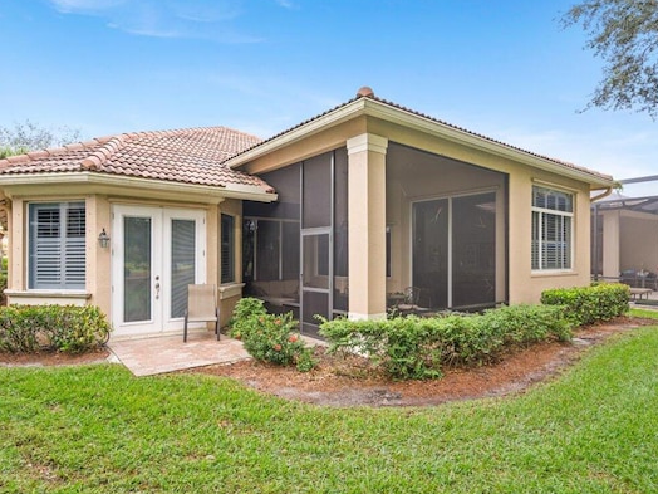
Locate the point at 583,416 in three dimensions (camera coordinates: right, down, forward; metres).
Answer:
(2.76, 1.85, 4.54)

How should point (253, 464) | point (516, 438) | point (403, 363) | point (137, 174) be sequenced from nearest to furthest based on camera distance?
point (253, 464), point (516, 438), point (403, 363), point (137, 174)

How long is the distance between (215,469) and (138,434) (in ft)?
3.55

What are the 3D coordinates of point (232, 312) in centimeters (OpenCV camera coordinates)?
(-234, 158, 946)

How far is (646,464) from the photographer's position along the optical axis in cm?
355

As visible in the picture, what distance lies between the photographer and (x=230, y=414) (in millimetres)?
4322

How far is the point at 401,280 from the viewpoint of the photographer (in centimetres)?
1295

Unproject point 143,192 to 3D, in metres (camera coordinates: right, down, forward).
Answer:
(-3.72, -1.08, 7.71)

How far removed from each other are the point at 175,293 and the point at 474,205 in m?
8.85

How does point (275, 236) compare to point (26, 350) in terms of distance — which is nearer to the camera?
point (26, 350)

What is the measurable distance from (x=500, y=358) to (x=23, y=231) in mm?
9065

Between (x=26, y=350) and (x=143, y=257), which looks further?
(x=143, y=257)

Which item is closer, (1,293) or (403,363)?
(403,363)

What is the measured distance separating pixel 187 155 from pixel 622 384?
9747 mm

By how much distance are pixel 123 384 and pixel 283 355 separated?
2.28m

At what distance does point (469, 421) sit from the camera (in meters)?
4.34

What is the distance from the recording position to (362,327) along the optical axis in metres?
5.78

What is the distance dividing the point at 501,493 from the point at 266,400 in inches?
105

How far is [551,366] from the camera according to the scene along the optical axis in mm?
6796

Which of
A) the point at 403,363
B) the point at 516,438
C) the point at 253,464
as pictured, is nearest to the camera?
the point at 253,464

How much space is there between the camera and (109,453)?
11.2ft

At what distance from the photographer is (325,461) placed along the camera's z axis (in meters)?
3.42

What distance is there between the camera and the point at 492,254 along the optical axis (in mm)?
11359
